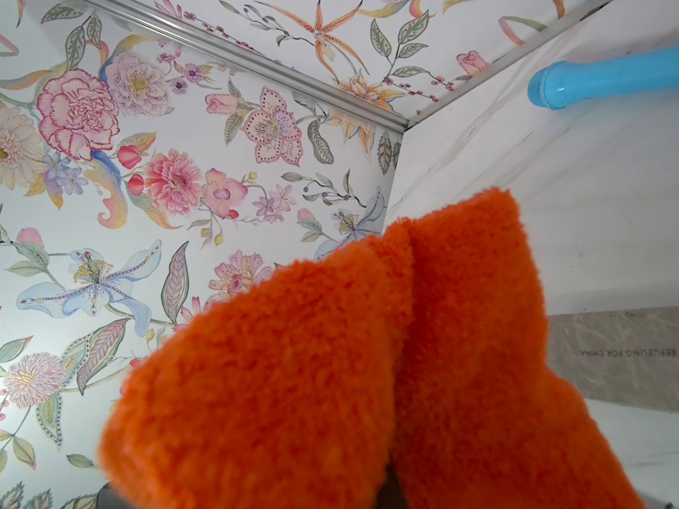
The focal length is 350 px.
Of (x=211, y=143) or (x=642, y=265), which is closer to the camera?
(x=642, y=265)

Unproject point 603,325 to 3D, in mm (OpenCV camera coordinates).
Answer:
(219, 55, 297)

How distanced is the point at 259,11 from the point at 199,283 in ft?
1.74

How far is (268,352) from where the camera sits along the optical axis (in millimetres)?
61

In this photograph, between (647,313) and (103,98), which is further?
(103,98)

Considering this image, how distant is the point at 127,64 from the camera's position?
71.6 centimetres

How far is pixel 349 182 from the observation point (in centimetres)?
88.1

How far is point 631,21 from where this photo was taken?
1.191 ft

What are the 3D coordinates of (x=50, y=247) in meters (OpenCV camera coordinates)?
(-0.575, -0.014, 0.682)

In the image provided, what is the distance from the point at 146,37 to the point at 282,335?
0.90 meters

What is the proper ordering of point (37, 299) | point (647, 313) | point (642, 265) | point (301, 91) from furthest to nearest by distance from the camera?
point (301, 91) → point (37, 299) → point (642, 265) → point (647, 313)

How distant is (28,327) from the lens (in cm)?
67.4

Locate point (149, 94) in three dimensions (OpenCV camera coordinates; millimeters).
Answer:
(-410, -323, 731)

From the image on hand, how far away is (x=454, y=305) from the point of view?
83 mm

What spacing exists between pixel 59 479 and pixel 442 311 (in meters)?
0.94

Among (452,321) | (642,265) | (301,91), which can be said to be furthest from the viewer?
(301,91)

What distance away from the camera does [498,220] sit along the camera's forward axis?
0.09 metres

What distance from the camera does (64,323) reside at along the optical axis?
694 millimetres

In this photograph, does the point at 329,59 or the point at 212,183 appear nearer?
the point at 329,59

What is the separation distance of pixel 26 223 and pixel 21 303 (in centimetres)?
14.6

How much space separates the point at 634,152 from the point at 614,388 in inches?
8.07

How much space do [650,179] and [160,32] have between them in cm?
86.8

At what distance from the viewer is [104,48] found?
0.70 m
